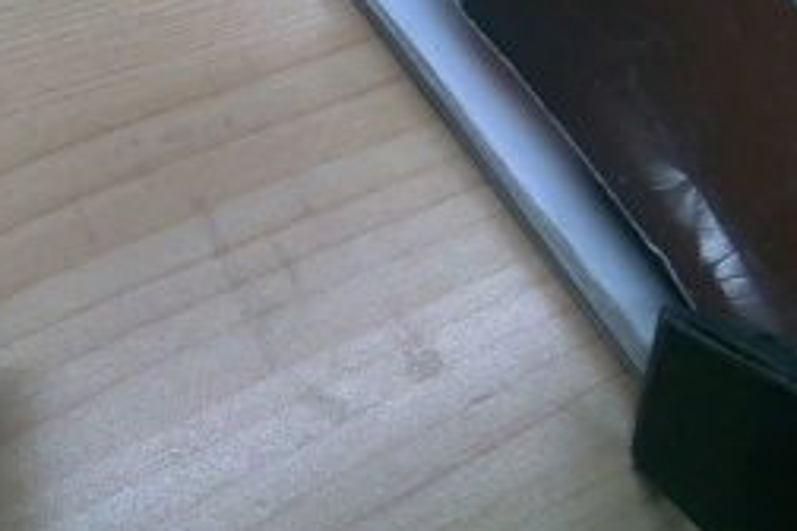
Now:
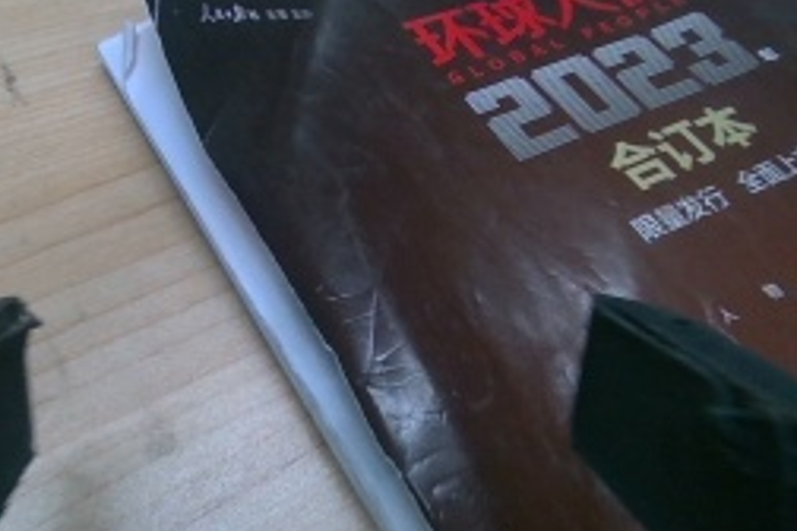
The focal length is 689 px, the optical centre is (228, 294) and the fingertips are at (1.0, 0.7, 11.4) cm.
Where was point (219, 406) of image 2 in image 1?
[491, 320]
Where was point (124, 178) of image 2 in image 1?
[340, 52]
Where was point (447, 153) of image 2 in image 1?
[745, 28]
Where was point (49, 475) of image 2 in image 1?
[290, 396]
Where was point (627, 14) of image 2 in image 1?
out of view
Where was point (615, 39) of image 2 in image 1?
out of view
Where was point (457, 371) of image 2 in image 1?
out of view
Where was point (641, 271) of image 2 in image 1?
out of view
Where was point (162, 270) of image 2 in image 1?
[399, 159]
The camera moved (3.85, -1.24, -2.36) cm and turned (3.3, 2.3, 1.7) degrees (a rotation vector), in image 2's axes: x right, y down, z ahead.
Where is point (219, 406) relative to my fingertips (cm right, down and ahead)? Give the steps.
Match in image 1: (491, 320)
Lens distortion: small
Without the rotation = (491, 320) rotated by (-3.3, -2.3, -1.7) degrees = (462, 352)
Shift in x = 462 - 219 = 243 px
Pixels from centre = 462 - 228 = 234 px
Depth = (focal length * move right - pixels from centre * move ahead) / shift = (689 * 3.85 - 234 * (-2.36)) / 243 = (2652.65 - (-552.24)) / 243 = 3204.89 / 243 = 13.2 cm
Right of the camera = (x - centre x) * depth / focal length = (219 - 228) * 13.2 / 689 = -0.2 cm
Down from the camera = (y - centre y) * depth / focal length = (406 - 294) * 13.2 / 689 = 2.1 cm
From the fingertips = (right, down, depth) - fingertips = (-0.2, 2.1, 13.2) - (1.0, 0.7, 11.4) = (-1.2, 1.4, 1.8) cm
Between the fingers? no
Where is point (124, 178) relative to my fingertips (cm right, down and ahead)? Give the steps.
Match in image 1: (340, 52)
Lens distortion: small
Without the rotation = (340, 52) rotated by (-3.3, -2.3, -1.7) degrees = (304, 94)
Shift in x = 304 - 124 = 180 px
Pixels from centre = 304 - 228 = 76 px
Depth = (focal length * move right - pixels from centre * move ahead) / shift = (689 * 3.85 - 76 * (-2.36)) / 180 = (2652.65 - (-179.36)) / 180 = 2832.01 / 180 = 15.7 cm
Right of the camera = (x - centre x) * depth / focal length = (124 - 228) * 15.7 / 689 = -2.4 cm
Down from the camera = (y - centre y) * depth / focal length = (178 - 294) * 15.7 / 689 = -2.6 cm
From the fingertips = (right, down, depth) - fingertips = (-2.4, -2.6, 15.7) - (1.0, 0.7, 11.4) = (-3.4, -3.3, 4.3) cm
Between the fingers? no
